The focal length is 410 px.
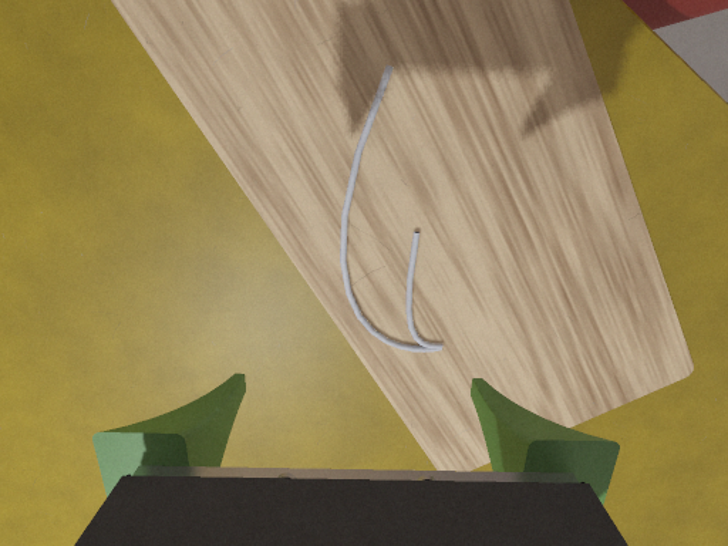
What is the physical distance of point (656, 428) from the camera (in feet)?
1.102

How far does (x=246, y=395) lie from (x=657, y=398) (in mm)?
325

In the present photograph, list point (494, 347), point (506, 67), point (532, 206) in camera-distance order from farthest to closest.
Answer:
point (494, 347) → point (532, 206) → point (506, 67)

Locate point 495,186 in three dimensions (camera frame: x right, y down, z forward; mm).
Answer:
(84, -55, 261)

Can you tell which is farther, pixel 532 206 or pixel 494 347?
pixel 494 347

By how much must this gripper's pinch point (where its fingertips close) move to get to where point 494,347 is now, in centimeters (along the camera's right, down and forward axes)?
(9.9, 1.3, 14.9)

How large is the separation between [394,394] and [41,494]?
31.8cm

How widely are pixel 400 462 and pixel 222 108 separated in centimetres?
30.0

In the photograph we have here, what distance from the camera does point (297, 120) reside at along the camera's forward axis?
0.245m

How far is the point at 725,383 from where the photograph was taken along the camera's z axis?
0.320m

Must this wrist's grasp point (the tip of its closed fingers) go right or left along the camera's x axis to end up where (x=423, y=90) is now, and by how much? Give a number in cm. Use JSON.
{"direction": "right", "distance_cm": 3.7}

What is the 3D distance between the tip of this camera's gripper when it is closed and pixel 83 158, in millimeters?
227

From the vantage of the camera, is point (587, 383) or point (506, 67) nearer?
point (506, 67)

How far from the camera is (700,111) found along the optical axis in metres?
0.248

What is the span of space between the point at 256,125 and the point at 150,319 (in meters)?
0.158

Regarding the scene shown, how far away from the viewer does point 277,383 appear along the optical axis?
12.39 inches

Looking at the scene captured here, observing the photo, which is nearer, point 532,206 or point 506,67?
point 506,67

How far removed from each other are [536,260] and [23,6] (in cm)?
33.8

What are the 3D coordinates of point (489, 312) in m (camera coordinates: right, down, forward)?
(0.090, 0.028, 0.293)

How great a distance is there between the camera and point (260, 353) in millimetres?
305

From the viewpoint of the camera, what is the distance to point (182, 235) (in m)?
0.271

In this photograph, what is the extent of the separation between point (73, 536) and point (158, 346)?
22.9 centimetres

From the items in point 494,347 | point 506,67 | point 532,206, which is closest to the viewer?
point 506,67

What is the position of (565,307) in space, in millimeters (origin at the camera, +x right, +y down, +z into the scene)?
(144, 25, 293)

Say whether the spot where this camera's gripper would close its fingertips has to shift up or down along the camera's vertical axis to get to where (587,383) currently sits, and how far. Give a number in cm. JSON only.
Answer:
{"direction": "down", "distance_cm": 4.3}

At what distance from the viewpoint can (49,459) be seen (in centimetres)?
33.9

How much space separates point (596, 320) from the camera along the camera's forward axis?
0.297m
